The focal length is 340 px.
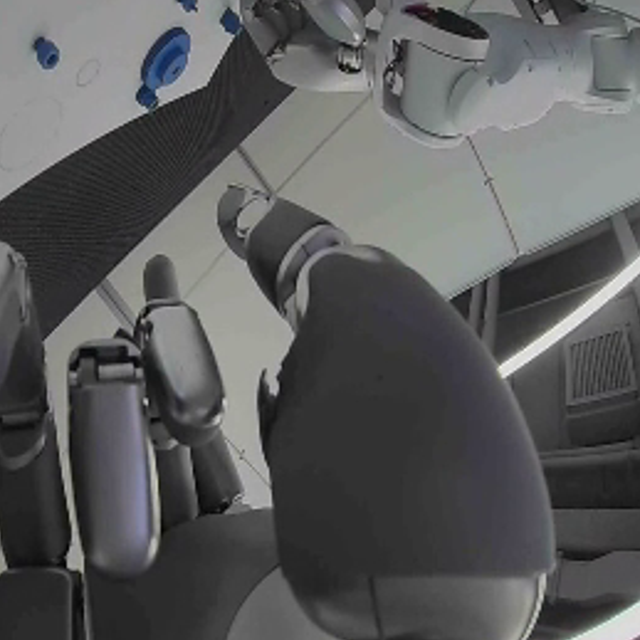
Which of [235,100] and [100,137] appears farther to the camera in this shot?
[235,100]

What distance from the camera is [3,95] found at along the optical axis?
120mm

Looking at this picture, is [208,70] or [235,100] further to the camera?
[235,100]

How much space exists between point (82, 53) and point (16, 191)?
12.9 cm

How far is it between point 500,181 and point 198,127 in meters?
1.367

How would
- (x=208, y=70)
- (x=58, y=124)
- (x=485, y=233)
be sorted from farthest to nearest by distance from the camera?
(x=485, y=233) > (x=208, y=70) > (x=58, y=124)

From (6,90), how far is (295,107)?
60.89 inches

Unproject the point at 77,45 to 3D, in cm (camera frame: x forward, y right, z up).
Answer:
(15.5, -15.5, 15.2)

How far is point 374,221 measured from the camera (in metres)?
1.631

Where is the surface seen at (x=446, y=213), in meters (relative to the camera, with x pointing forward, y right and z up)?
(1.533, 0.611, 0.398)

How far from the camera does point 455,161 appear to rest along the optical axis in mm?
1428

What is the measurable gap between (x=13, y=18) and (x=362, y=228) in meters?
1.627

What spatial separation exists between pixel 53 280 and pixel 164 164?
0.898ft

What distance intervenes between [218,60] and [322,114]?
4.135 ft

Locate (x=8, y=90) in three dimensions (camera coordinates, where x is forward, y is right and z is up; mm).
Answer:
(122, -179, 114)

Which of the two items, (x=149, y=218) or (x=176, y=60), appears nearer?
(x=176, y=60)

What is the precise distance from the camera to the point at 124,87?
254 mm

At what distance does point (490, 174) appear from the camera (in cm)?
140.4

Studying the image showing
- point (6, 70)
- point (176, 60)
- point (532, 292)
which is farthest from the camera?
point (532, 292)

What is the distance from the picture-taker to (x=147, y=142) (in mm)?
421

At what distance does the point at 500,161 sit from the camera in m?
1.369

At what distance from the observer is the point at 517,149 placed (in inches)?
52.22

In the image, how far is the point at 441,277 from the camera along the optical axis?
165.8 cm
